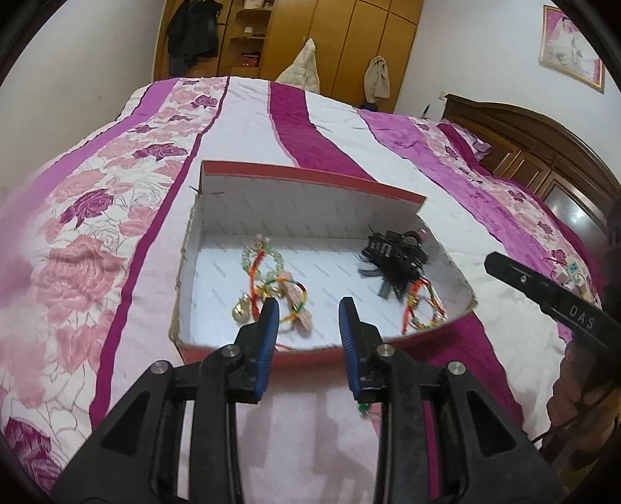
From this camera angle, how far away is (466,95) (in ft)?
4.43

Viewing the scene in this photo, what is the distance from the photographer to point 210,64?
201.6 cm

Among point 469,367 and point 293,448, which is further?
point 469,367

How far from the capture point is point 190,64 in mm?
1938

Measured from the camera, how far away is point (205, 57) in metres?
1.93

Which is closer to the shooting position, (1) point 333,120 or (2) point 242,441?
(2) point 242,441

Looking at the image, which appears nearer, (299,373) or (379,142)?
(299,373)

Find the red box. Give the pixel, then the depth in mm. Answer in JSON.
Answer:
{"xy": [311, 178], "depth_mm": 237}

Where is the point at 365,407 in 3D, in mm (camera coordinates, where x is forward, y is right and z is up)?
(145, 44, -120)

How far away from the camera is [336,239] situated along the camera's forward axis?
0.985ft

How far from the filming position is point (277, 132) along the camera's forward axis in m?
0.66

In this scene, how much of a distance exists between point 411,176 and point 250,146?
0.44 m

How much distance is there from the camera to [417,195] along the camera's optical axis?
27.2 cm

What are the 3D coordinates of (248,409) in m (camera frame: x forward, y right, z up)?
(0.130, -0.039, -0.110)

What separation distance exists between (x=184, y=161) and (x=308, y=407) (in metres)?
0.41

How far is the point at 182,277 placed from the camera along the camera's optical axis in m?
0.15

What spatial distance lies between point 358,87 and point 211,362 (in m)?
2.80

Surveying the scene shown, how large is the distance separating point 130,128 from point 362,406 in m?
0.82
